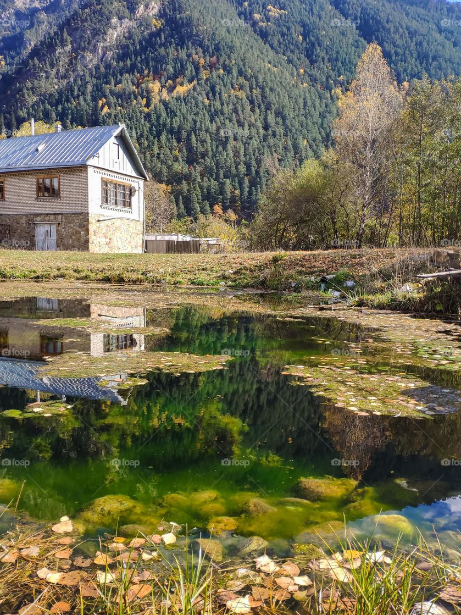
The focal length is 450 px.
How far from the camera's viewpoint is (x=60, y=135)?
95.6 feet

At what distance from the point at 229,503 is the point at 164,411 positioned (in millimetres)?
1580

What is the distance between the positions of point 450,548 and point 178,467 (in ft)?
5.56

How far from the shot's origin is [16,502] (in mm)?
2542

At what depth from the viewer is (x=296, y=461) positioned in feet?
10.6

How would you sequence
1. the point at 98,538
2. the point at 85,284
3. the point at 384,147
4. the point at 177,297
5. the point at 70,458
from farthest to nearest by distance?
the point at 384,147
the point at 85,284
the point at 177,297
the point at 70,458
the point at 98,538

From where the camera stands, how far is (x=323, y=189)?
28464 mm

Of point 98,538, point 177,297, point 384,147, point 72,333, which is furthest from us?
point 384,147

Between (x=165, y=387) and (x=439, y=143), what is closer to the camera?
(x=165, y=387)

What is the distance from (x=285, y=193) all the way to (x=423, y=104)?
11.7 meters

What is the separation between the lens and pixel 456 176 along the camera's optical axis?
1943cm

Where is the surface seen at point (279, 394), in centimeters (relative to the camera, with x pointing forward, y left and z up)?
(465, -51, -91)

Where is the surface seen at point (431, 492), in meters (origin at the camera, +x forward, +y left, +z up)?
(2.84, -1.28, -1.18)

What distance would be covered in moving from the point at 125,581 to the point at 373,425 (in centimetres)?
273

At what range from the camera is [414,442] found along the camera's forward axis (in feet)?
11.6

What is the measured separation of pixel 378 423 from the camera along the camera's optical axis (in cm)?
390

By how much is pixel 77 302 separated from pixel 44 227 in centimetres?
1754

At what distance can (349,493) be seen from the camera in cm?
279

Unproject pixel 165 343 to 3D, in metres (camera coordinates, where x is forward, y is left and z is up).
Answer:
(7.02, 1.03, -0.57)

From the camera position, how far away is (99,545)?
2165mm

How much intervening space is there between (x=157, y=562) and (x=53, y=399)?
266 centimetres

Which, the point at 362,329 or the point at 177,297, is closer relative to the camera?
the point at 362,329

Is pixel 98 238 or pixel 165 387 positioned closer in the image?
pixel 165 387
